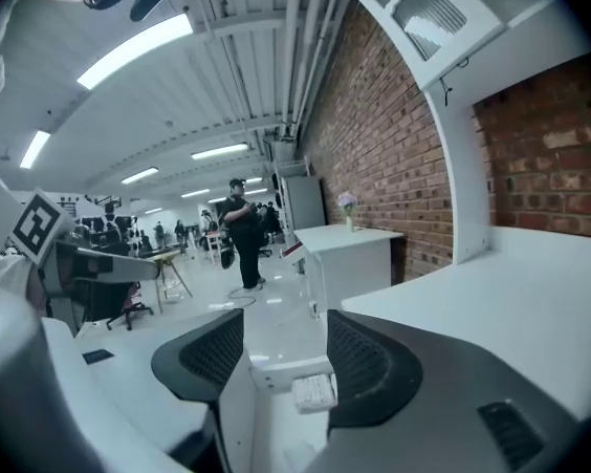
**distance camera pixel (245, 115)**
2.31 meters

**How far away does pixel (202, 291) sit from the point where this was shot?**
2.14 meters

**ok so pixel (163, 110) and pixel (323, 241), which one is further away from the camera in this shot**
Pixel (163, 110)

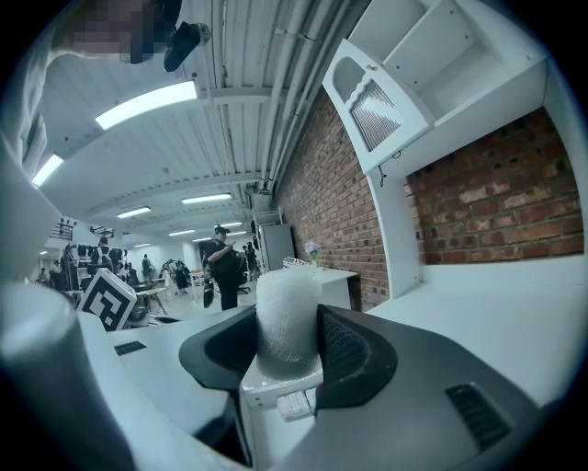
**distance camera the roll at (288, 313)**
0.08 meters

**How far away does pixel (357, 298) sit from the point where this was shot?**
1.07 meters

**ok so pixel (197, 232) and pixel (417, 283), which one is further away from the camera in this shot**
Pixel (197, 232)

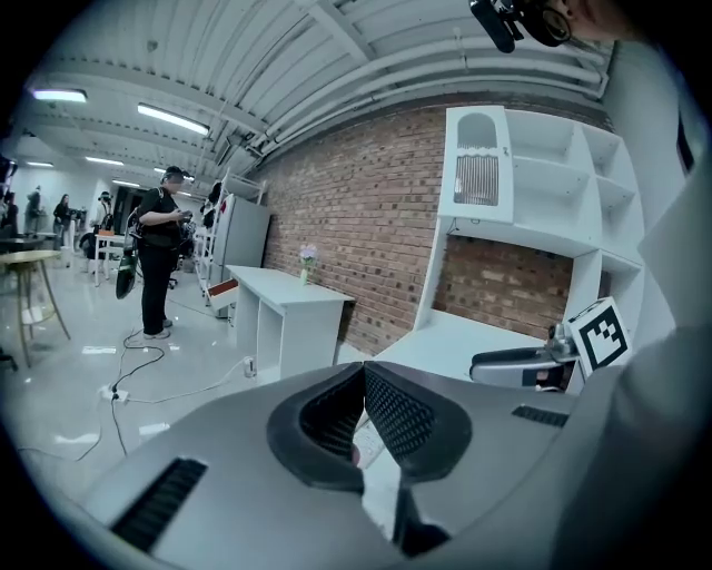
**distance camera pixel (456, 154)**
0.58 meters

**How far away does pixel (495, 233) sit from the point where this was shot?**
0.62 meters

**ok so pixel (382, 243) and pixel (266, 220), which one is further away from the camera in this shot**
Pixel (266, 220)

